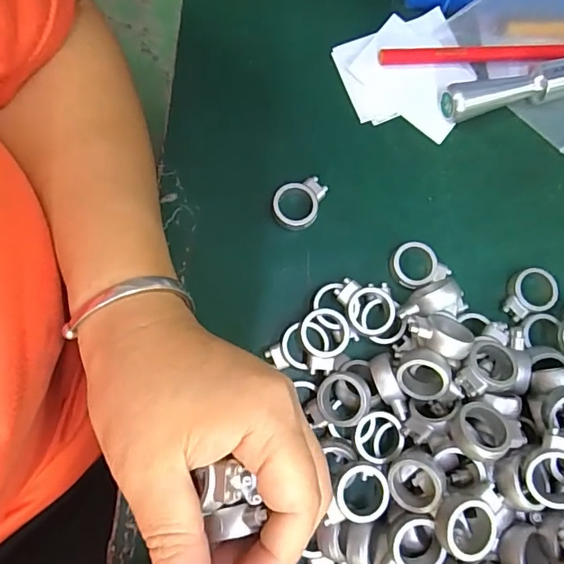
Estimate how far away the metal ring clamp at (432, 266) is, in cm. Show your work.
Edge pixels: (403, 243), (437, 281)
True size: about 2.9 cm
Size in the image = sqrt((437 - 403)^2 + (281 - 243)^2) = 51 px
Focal length: about 480 px
Depth = focal length * true size / size in the image = 480 * 2.9 / 51 = 27.3 cm
